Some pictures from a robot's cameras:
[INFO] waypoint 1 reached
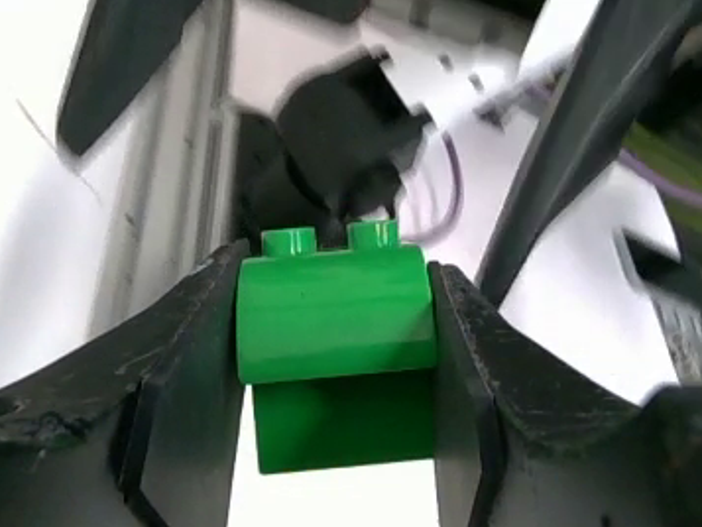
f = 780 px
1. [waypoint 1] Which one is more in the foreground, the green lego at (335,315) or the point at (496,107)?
green lego at (335,315)
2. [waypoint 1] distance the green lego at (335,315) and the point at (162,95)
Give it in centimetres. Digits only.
48.5
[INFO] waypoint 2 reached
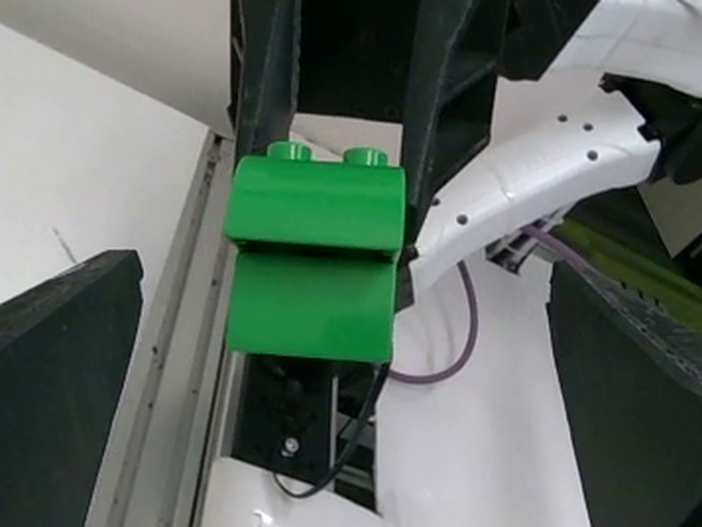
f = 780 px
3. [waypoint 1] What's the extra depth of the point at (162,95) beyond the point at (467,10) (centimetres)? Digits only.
37.1
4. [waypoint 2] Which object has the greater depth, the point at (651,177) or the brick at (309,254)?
point at (651,177)
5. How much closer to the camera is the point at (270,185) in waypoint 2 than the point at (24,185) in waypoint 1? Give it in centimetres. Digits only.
32.0
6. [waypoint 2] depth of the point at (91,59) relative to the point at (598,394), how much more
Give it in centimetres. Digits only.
65.3
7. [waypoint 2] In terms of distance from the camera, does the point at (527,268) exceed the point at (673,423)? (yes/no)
Yes
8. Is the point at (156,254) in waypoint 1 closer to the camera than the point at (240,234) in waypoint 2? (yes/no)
No
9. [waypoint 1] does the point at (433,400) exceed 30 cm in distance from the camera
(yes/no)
No
